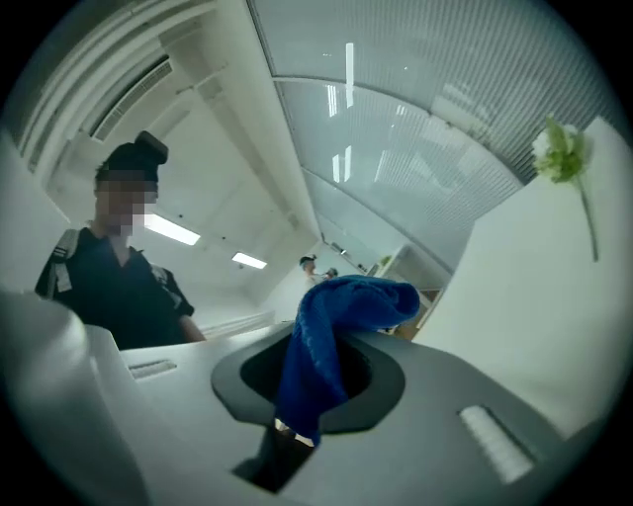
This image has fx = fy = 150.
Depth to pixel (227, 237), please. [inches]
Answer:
approx. 102.7 in
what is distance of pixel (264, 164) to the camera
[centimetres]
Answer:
approx. 226.9 cm
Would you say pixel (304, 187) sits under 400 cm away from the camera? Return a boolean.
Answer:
true
